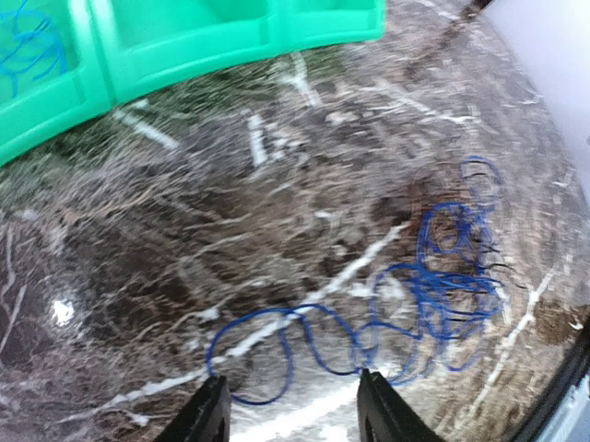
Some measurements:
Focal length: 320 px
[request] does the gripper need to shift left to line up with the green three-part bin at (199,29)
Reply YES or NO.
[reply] YES
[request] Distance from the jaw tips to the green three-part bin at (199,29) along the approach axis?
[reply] Approx. 12.9cm.
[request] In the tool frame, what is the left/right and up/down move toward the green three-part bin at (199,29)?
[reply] Left by 5.5cm / up by 12.7cm.
